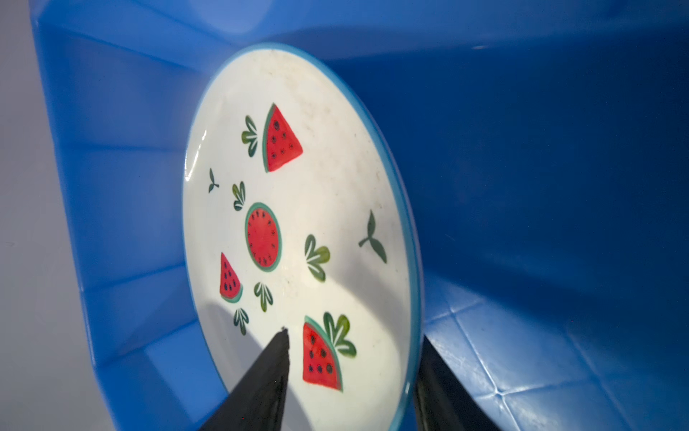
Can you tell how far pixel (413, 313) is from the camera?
Roughly 8.0 cm

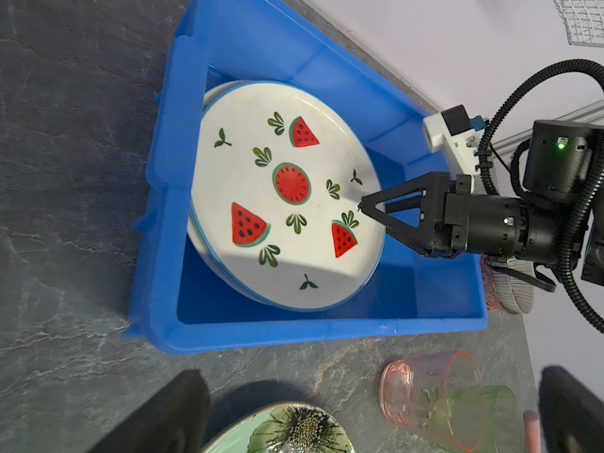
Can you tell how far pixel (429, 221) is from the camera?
Roughly 28.4 cm

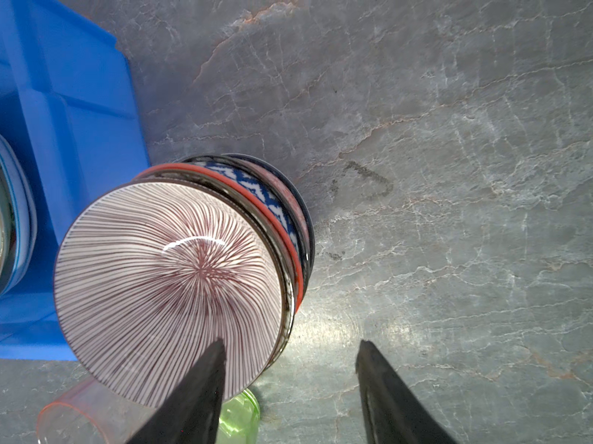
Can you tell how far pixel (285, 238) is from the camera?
Roughly 12.2 cm

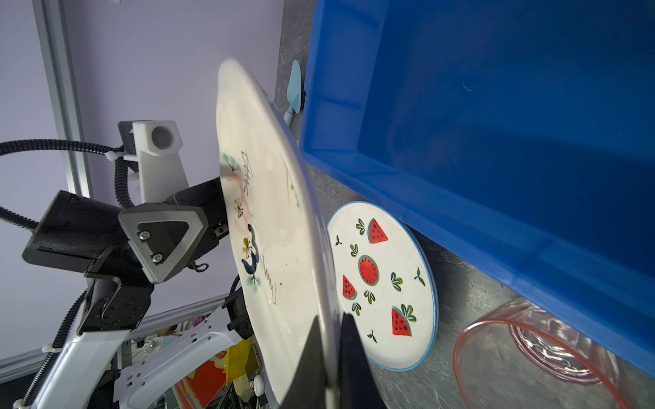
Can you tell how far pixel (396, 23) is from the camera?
Roughly 27.6 cm

